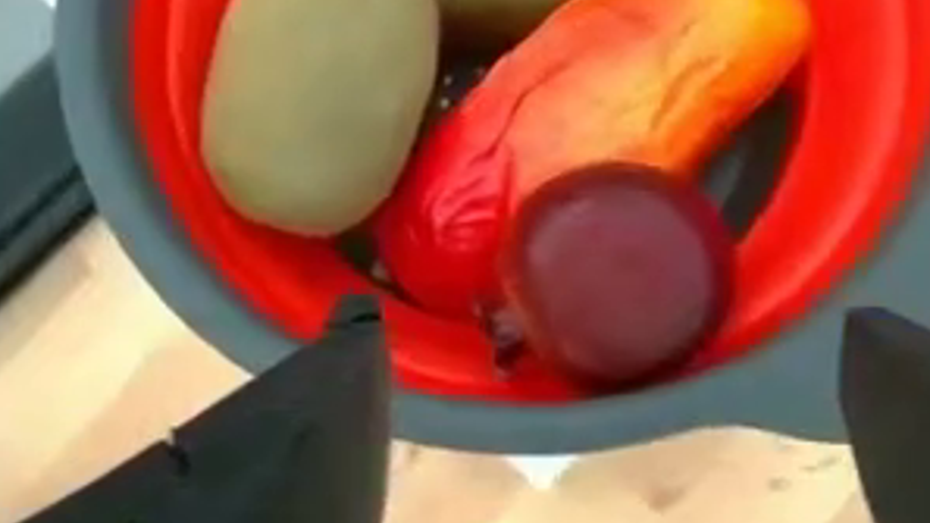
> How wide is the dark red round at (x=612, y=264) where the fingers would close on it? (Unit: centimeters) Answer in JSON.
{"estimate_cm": 4.0}
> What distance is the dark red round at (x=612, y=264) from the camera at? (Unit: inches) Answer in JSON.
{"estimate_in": 7.3}
